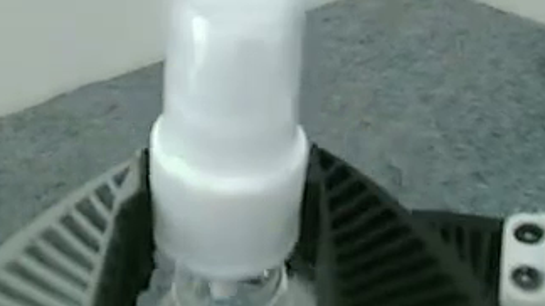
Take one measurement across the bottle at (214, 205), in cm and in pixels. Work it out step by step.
Physical size ~ 2.2 cm
Edge pixels: (153, 205), (298, 205)
Size in pixels = 298 - 153 = 145 px
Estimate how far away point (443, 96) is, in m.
0.713
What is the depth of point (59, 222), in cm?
10.5
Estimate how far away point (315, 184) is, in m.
0.115
